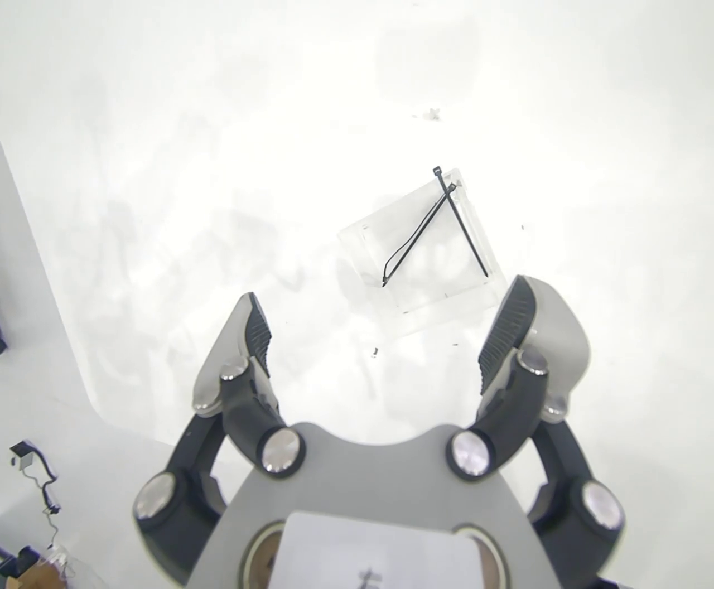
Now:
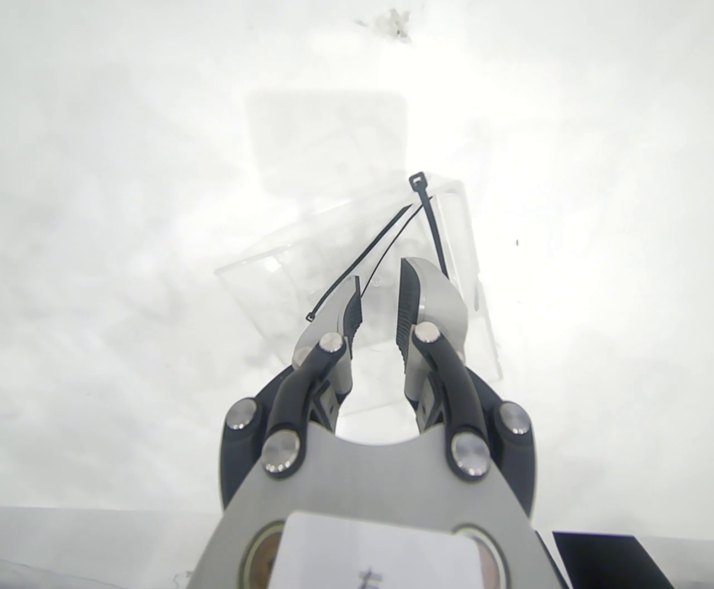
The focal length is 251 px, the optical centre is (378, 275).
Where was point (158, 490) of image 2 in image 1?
hidden
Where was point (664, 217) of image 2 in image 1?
[639, 201]
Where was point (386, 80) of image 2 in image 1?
[428, 139]
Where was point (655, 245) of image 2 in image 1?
[639, 223]
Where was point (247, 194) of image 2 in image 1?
[350, 205]
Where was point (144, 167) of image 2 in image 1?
[302, 195]
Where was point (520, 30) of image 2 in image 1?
[500, 106]
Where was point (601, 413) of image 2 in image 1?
[645, 395]
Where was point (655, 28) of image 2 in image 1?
[587, 89]
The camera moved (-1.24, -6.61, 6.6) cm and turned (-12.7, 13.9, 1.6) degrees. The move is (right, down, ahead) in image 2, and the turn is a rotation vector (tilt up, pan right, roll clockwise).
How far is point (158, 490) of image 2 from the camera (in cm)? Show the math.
In image 1: hidden, so can't triangulate
Depth by eye: about 24.8 cm
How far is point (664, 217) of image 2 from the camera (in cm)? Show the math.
In image 1: (639, 201)
Lens distortion: small
Corrected for the turn = (639, 201) rotated by (12.7, -13.9, -1.6) degrees = (549, 151)
Shift in x = 549 - 664 = -115 px
Pixels from centre = 549 - 378 = 171 px
Depth = (focal length * move right - pixels from centre * move ahead) / shift = (251 * (-1.24) - 171 * 6.6) / (-115) = (-311.24 - 1128.6) / (-115) = -1439.84 / (-115) = 12.5 cm
